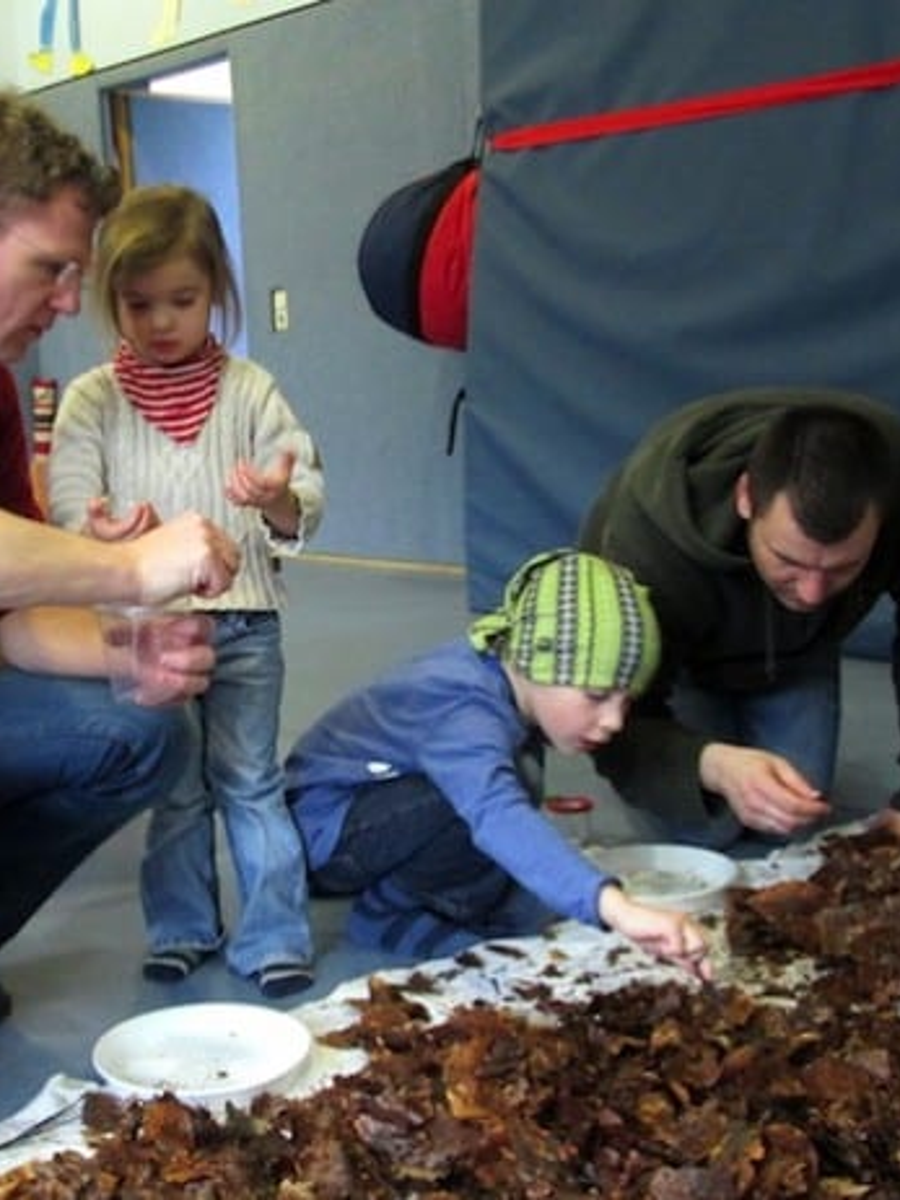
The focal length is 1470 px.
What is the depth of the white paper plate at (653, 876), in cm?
228.7
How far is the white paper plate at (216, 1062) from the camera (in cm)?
178.0
